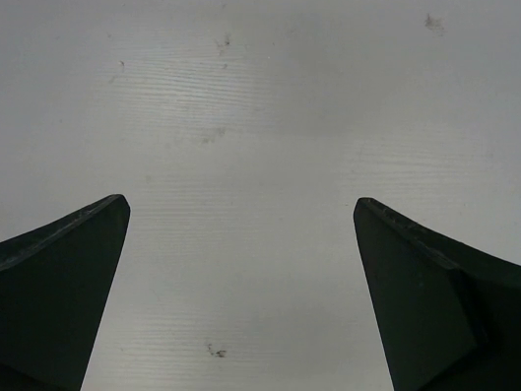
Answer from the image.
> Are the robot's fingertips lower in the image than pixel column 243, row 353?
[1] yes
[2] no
[2] no
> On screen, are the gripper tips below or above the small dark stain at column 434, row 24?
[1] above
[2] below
[2] below
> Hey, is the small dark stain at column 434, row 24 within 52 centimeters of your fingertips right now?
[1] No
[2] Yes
[2] Yes
